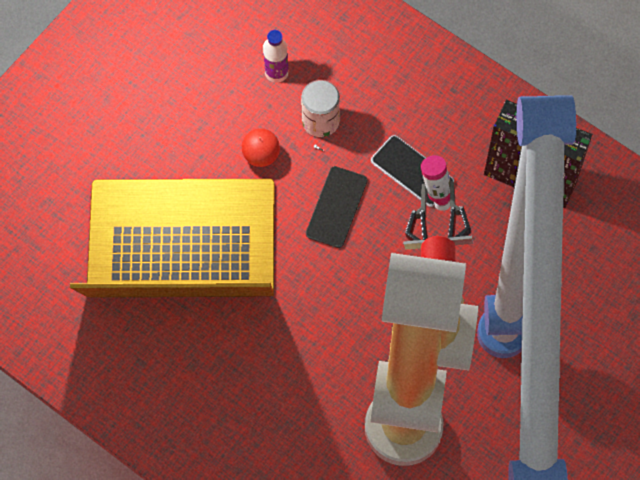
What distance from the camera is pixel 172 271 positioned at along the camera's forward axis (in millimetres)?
3336

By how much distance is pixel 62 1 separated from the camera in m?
4.423

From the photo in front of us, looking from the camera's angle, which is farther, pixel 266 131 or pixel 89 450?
pixel 89 450

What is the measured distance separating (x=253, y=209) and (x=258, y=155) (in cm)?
10.5

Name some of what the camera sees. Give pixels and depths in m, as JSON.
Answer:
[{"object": "phone", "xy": [402, 165], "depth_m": 3.423}, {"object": "bottle", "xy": [437, 181], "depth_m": 3.062}]

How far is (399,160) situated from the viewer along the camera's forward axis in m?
3.428

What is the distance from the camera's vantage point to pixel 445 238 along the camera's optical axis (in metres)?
3.007

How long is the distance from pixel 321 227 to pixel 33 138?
1.978 ft

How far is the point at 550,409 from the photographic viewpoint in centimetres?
259.4

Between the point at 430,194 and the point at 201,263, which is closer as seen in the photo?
the point at 430,194

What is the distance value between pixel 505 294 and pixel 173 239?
2.224 ft

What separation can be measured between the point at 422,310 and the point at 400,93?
0.881 metres

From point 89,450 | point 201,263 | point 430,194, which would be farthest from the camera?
point 89,450

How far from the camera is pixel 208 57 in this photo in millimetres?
3524

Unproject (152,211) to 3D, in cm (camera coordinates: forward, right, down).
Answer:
(338.3, -32.5, -5.5)

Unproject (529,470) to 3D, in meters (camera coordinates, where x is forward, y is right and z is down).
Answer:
(2.588, 0.311, 0.342)

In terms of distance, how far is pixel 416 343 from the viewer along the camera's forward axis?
2808 mm

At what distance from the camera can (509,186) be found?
341.5cm
